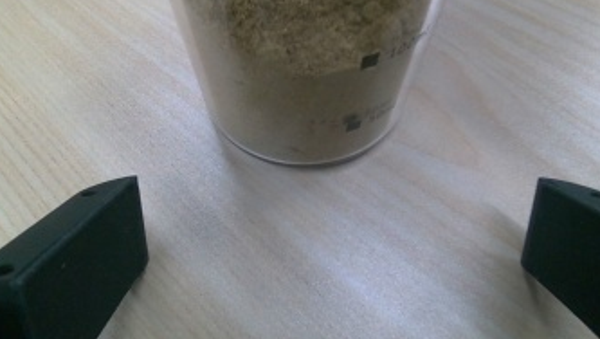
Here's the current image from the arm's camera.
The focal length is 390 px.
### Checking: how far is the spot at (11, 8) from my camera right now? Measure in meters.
I'd say 0.180m.

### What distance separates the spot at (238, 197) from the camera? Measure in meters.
Close to 0.133m.

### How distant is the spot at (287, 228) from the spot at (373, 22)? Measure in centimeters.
I'd say 6.9cm.

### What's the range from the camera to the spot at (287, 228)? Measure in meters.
0.128m, roughly.

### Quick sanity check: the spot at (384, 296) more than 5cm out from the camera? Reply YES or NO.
YES

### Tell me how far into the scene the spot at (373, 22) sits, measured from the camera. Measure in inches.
Around 3.4in.

